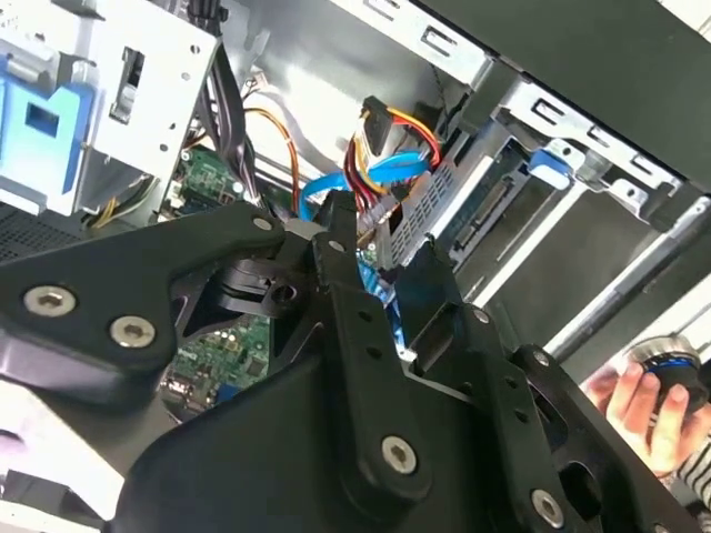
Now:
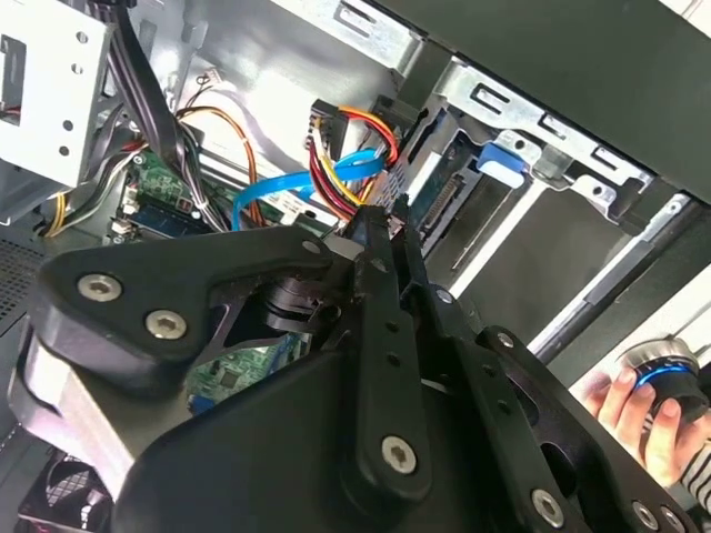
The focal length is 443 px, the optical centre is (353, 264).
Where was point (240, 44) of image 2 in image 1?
[287, 51]
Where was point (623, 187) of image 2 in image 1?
[657, 190]
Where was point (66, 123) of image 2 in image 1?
[171, 124]
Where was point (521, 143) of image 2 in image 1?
[568, 150]
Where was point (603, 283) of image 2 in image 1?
[633, 275]
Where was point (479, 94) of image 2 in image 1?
[538, 108]
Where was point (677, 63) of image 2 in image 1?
[710, 85]
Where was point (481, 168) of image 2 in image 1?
[532, 171]
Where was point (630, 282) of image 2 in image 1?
[657, 274]
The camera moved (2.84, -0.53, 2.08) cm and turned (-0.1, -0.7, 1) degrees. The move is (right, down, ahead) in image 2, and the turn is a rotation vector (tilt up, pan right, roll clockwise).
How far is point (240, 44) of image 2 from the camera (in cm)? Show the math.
In image 1: (287, 51)
Lens distortion: small
Corrected for the turn = (287, 51) rotated by (0.1, 0.7, -1) degrees = (289, 52)
Shift in x = 289 - 240 = 49 px
Pixels from centre = 289 - 353 = -64 px
Depth = (focal length * move right - pixels from centre * move ahead) / shift = (443 * 2.84 - (-64) * 2.08) / 49 = (1258.12 - (-133.12)) / 49 = 1391.24 / 49 = 28.4 cm
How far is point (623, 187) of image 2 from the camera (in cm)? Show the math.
In image 1: (657, 190)
Lens distortion: small
Corrected for the turn = (657, 190) rotated by (0.1, 0.7, -1) degrees = (664, 183)
Shift in x = 664 - 623 = 41 px
Pixels from centre = 664 - 353 = 311 px
Depth = (focal length * move right - pixels from centre * move ahead) / shift = (443 * 2.84 - 311 * 2.08) / 41 = (1258.12 - 646.88) / 41 = 611.24 / 41 = 14.9 cm
